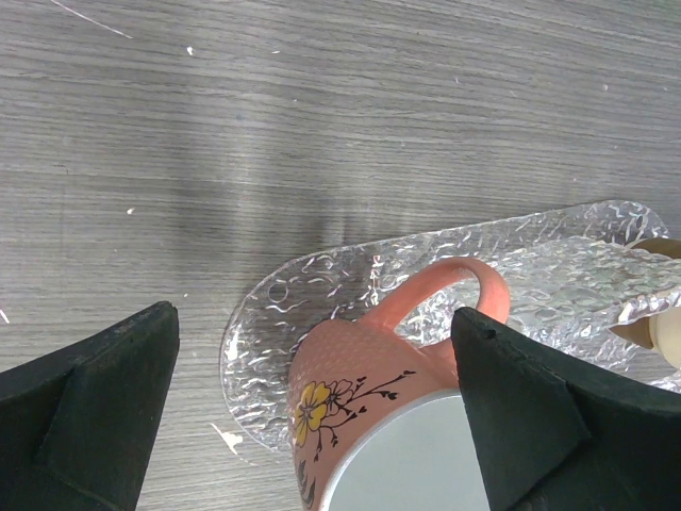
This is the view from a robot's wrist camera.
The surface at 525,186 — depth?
26.2cm
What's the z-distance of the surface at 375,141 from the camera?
22.6cm
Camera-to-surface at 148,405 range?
12.1cm
